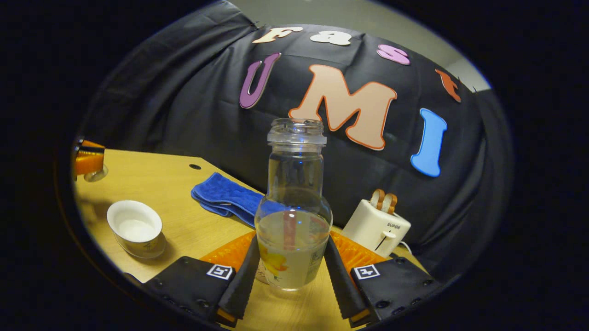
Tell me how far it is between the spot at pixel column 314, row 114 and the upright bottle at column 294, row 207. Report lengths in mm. 489 mm
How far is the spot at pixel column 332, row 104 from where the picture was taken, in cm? 48 cm
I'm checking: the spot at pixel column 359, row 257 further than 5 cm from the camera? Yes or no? yes
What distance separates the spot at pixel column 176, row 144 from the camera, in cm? 64 cm
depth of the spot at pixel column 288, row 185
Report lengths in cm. 9 cm
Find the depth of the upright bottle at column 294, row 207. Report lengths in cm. 9 cm
